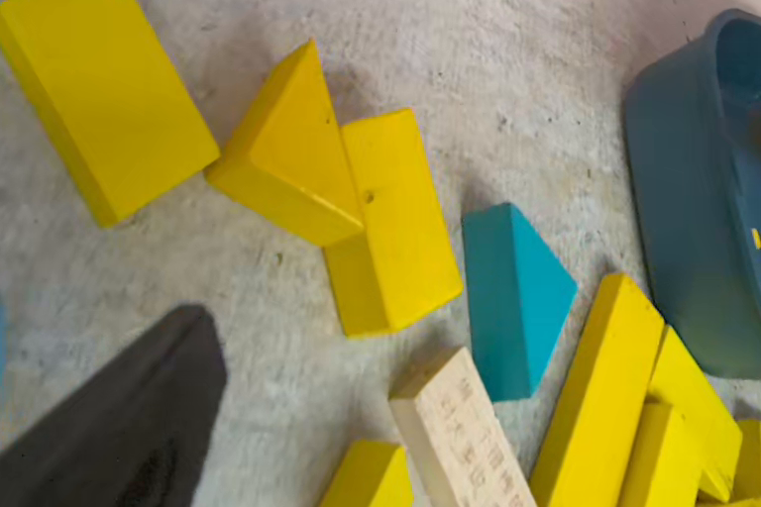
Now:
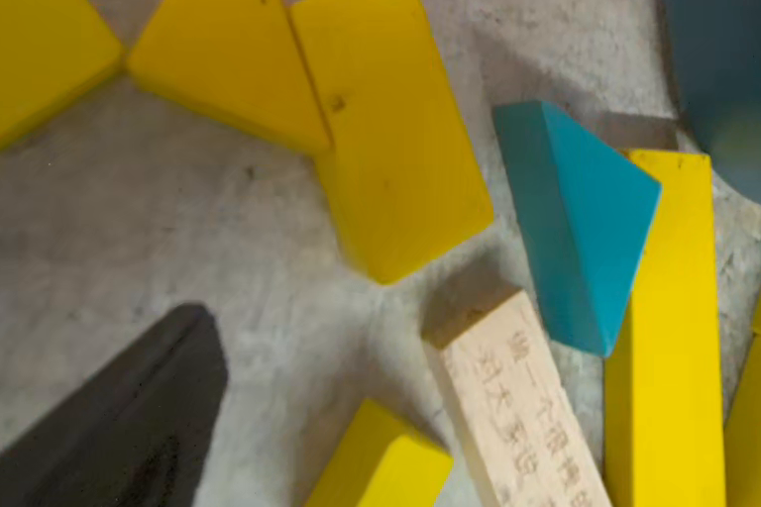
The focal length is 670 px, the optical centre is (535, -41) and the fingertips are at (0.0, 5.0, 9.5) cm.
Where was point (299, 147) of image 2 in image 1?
[320, 237]
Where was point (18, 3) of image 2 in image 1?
[158, 112]
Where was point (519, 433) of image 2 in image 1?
[471, 455]
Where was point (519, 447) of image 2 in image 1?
[472, 466]
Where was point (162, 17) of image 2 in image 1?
[267, 127]
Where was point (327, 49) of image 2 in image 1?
[364, 158]
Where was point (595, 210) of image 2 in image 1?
[529, 285]
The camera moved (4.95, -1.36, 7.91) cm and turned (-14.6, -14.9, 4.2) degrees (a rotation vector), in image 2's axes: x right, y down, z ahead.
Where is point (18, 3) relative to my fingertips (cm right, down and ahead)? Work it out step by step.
Same point in image 1: (158, 112)
Lens distortion: small
Corrected for the turn = (158, 112) rotated by (14.6, 14.9, -4.2) degrees = (374, -50)
Shift in x = 374 − 18 = 356 px
Pixels from centre = 374 − 535 = -161 px
Depth = (focal length × move right − pixels from centre × move ahead) ÷ shift = (670 × 4.95 − (-161) × 7.91) ÷ 356 = (3316.5 − (-1273.51)) ÷ 356 = 4590.01 ÷ 356 = 12.9 cm
Right of the camera = (x − centre x) × depth ÷ focal length = (18 − 535) × 12.9 ÷ 670 = -10.0 cm
Down from the camera = (y − centre y) × depth ÷ focal length = (3 − (-41)) × 12.9 ÷ 670 = 0.8 cm
Offset = (right, down, depth) − fingertips = (-10.0, 0.8, 12.9) − (0.0, 5.0, 9.5) = (-10.0, -4.2, 3.4) cm
Would the fingertips close on that exact spot? no
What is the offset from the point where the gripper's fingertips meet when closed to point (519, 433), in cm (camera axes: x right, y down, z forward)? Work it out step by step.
Same point in image 1: (471, 455)
Lens distortion: small
Corrected for the turn = (471, 455) rotated by (14.6, 14.9, -4.2) degrees = (671, 230)
Shift in y = 230 − 433 = -203 px
Pixels from centre = 230 − (-41) = 271 px
Depth = (focal length × move down − pixels from centre × move ahead) ÷ shift = (670 × (-1.36) − 271 × 7.91) ÷ (-203) = (-911.2 − 2143.61) ÷ (-203) = -3054.81 ÷ (-203) = 15.0 cm
Right of the camera ≈ -0.4 cm
Down from the camera ≈ 10.0 cm
Offset = (right, down, depth) − fingertips = (-0.4, 10.0, 15.0) − (0.0, 5.0, 9.5) = (-0.4, 5.0, 5.5) cm
Would the fingertips close on that exact spot? no
